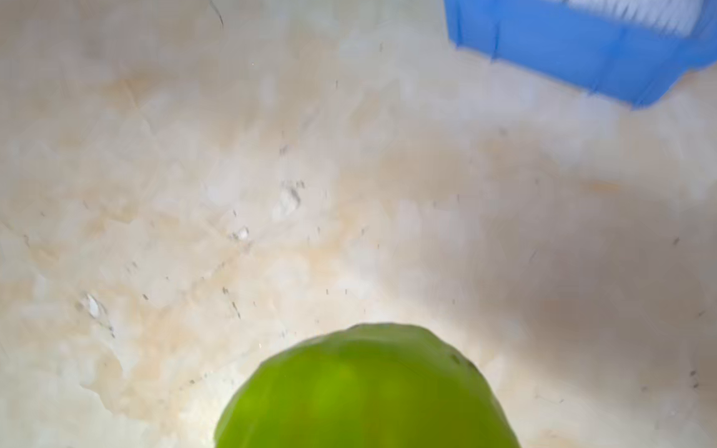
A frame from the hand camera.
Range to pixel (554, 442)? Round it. 8 in
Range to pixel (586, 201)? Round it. 9 in
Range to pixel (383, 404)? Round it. 3 in
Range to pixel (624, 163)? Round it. 9 in
